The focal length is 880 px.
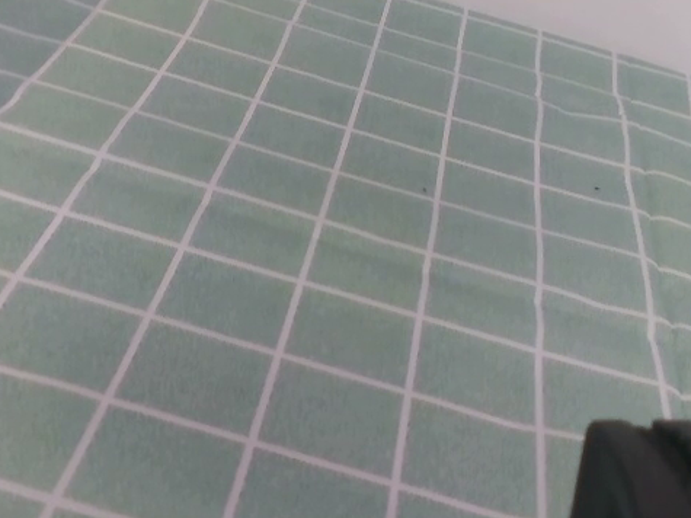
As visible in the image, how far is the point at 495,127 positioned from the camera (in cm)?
49.2

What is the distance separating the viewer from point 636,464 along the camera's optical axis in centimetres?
9.9

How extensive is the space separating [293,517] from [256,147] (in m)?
0.205

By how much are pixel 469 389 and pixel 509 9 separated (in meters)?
0.341

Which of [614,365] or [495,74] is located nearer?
[614,365]

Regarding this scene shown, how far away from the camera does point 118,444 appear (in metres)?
0.287

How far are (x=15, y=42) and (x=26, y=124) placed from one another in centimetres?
7.9

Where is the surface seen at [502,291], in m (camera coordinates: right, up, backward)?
(0.068, -0.014, -0.385)

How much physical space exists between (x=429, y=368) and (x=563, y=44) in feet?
1.079

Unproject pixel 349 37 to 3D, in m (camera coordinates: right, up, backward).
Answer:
(0.002, 0.135, -0.538)

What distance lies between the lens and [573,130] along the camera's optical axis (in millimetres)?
506

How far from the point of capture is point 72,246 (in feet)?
1.154

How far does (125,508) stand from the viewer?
0.888 ft

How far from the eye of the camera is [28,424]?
0.284 meters

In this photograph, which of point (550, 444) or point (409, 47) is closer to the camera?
point (550, 444)

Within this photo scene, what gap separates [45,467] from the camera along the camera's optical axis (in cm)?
27.3

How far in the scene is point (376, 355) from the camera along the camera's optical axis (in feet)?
1.117

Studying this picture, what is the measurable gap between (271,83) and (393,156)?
83 millimetres

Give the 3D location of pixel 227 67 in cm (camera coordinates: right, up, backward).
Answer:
(-6.5, 10.5, -48.3)

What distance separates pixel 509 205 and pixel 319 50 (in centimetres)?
15.8
